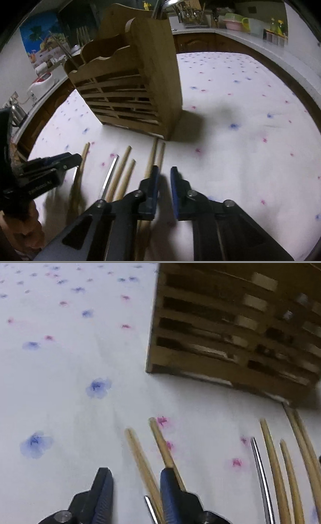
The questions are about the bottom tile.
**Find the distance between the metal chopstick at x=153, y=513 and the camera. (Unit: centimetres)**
10.9 centimeters

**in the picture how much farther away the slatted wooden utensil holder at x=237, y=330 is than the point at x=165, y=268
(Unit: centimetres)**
2.5 centimeters

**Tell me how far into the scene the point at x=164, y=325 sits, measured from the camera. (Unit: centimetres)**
14.1 centimeters

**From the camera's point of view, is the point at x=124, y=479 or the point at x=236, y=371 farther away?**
the point at x=236, y=371

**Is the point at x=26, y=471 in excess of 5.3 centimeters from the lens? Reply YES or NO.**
YES

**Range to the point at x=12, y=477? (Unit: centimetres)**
10.4 centimeters

